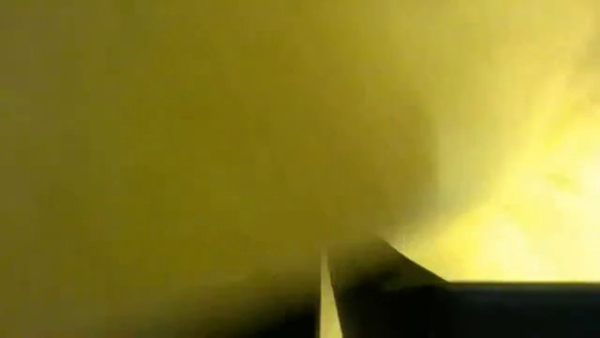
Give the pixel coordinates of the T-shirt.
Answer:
(234, 122)

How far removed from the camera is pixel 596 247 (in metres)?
0.132

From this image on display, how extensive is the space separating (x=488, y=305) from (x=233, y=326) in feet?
0.102

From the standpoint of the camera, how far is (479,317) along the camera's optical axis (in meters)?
0.036

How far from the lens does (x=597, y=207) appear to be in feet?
0.431

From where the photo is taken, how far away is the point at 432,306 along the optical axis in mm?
40

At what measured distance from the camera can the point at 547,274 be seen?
0.135 metres

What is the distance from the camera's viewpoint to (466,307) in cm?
3.6

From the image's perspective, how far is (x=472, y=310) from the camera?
0.036 m

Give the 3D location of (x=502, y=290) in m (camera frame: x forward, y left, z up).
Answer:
(0.036, -0.024, -0.015)

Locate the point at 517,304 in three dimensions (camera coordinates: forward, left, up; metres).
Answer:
(0.036, -0.026, -0.016)

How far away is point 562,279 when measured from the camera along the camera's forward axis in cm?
13.4
